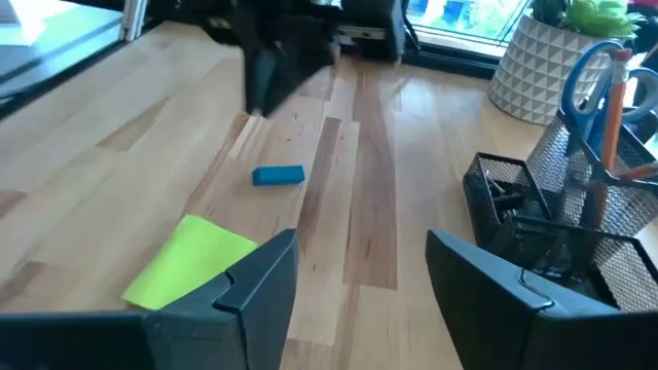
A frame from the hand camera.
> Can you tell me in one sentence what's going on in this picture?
A gripper hovers over a wooden tabletop with a small blue block, a bright green square, a black mesh organizer holding scissors and pencils, and a potted plant near a window.
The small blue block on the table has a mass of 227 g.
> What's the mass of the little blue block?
227 g
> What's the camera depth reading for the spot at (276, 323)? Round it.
0.08m.
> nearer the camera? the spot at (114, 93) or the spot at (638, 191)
The spot at (638, 191).
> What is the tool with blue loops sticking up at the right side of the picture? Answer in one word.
Scissors
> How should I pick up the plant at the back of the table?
Hold it by the pot, keeping it upright.
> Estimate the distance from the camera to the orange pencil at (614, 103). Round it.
0.21m.
